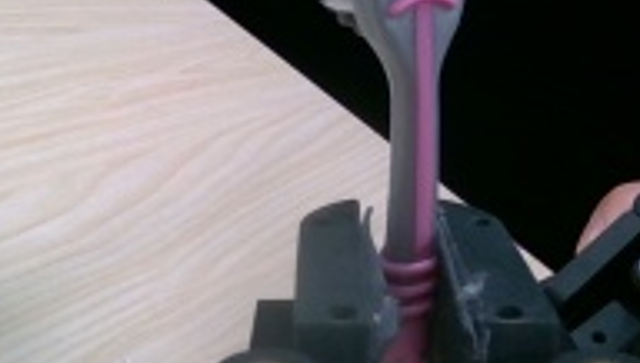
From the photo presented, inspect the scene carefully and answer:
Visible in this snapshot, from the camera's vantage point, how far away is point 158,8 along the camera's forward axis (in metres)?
0.535

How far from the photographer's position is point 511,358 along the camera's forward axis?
7.6 cm

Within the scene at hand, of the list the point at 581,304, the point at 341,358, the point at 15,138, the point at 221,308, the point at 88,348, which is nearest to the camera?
the point at 341,358

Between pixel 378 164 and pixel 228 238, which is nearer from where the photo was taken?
pixel 228 238

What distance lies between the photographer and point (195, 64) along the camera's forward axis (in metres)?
0.492

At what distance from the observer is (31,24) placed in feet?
1.437

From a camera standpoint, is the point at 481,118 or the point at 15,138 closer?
the point at 15,138

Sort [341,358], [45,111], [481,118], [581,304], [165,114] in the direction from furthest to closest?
[481,118], [165,114], [45,111], [581,304], [341,358]

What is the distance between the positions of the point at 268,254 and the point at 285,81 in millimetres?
202

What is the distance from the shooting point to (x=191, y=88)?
463mm

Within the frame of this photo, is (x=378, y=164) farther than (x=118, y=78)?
Yes

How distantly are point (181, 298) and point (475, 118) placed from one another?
2.902 ft

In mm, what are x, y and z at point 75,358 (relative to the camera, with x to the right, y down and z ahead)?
(-91, 65, 265)

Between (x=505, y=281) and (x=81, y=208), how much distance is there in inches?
10.96

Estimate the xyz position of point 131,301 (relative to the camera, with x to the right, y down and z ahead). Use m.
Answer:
(-0.078, 0.050, 0.299)

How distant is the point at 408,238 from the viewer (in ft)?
0.309

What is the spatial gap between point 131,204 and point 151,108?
0.311 ft

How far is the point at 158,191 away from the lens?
366 mm

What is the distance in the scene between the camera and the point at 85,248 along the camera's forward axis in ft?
1.019

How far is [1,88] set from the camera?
0.375m

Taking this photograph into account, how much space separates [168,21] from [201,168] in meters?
0.172

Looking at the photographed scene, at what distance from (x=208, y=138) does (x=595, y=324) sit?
0.953 ft

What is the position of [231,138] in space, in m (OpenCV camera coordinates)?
(-0.053, -0.026, 0.439)
